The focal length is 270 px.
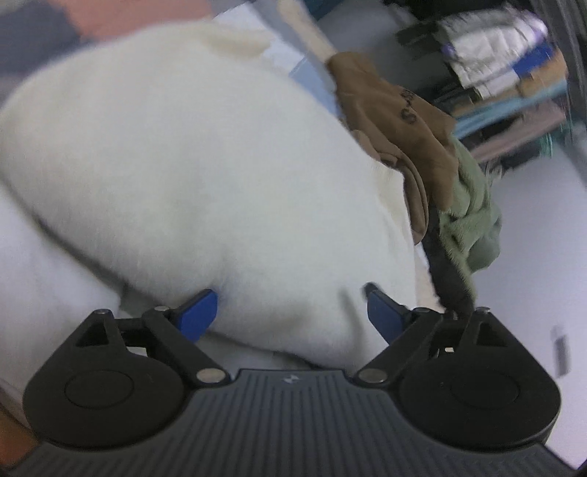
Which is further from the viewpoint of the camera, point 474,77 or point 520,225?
point 520,225

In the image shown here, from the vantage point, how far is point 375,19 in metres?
1.72

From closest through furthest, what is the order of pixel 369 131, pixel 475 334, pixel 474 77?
1. pixel 475 334
2. pixel 369 131
3. pixel 474 77

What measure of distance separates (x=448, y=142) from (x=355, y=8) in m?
2.01

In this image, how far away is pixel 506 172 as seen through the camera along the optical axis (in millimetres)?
1907

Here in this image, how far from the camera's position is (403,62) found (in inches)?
73.62

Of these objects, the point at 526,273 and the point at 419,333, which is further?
the point at 526,273

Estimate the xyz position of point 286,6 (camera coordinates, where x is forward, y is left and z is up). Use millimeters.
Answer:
(573, 16, 626)

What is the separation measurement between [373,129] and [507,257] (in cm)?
187.0

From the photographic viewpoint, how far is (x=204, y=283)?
14.6 centimetres

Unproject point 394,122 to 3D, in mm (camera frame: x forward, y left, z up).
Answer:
(537, -222, 237)

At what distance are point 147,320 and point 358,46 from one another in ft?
8.34

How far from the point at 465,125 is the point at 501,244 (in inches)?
38.71

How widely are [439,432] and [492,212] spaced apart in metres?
0.98

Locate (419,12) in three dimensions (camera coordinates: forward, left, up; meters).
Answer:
(1.065, -0.729, 1.256)

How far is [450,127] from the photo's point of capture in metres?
0.62

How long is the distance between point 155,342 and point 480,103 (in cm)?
185.0

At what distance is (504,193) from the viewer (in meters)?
1.85

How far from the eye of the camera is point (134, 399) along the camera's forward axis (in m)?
0.05

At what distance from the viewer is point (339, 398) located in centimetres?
5.3

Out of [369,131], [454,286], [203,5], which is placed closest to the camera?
[203,5]

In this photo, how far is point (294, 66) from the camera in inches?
17.69

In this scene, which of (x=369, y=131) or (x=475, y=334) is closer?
(x=475, y=334)
